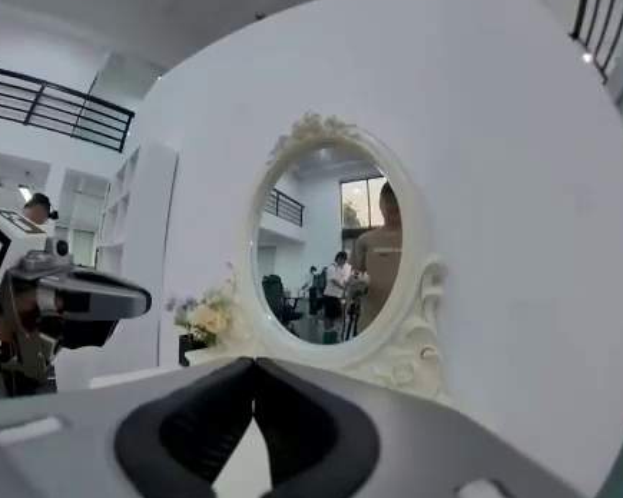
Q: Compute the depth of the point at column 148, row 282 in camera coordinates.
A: The camera is 1.032 m from the point at column 148, row 282.
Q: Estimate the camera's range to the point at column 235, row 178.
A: Around 0.848 m.
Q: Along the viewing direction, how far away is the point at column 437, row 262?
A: Looks like 0.457 m.
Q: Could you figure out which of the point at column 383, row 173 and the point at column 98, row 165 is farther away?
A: I'd go with the point at column 98, row 165.
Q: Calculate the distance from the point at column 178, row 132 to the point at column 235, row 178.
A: Approximately 0.996 m.
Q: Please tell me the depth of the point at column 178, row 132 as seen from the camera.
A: It's roughly 1.309 m from the lens.
